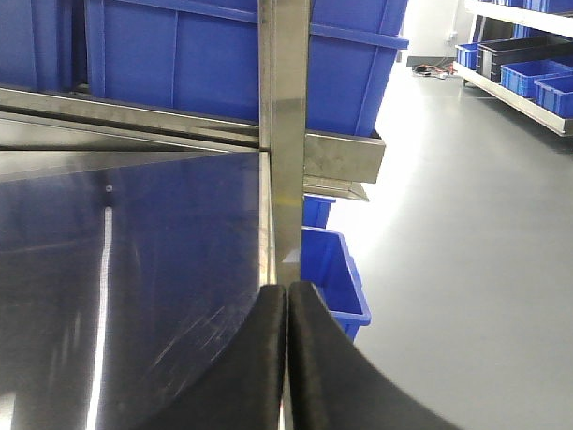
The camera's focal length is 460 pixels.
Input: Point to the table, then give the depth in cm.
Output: [187, 244], 42.9 centimetres
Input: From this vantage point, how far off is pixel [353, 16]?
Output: approximately 66.3 centimetres
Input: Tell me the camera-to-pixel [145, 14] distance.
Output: approximately 64.7 centimetres
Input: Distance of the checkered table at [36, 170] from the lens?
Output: not in frame
